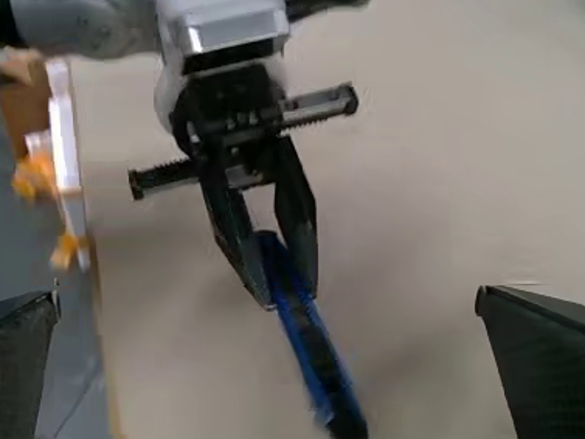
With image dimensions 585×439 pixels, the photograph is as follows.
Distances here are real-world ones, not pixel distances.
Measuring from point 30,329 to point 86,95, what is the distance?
0.383 meters

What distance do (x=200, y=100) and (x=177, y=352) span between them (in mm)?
105

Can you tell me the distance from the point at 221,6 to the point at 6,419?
18.9cm

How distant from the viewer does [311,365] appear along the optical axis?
229 mm

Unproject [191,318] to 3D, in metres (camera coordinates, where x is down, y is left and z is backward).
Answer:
(0.044, 0.045, -0.266)

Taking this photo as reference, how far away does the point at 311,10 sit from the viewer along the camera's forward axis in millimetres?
257

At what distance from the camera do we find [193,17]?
230mm

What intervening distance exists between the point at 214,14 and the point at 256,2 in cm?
1.7

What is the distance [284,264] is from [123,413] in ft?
0.299

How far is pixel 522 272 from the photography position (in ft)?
0.966

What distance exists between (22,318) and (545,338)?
7.3cm

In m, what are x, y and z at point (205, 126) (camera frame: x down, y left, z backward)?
(-0.038, 0.035, -0.247)

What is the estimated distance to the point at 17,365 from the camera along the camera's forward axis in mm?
80

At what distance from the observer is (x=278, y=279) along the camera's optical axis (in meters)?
0.260

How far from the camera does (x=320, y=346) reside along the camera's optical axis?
9.20 inches

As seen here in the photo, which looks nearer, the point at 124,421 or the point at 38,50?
the point at 124,421

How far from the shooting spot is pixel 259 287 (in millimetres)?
248

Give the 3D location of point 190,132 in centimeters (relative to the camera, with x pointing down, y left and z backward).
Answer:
(-3.7, 4.4, -26.1)

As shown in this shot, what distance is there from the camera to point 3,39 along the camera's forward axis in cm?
29.2
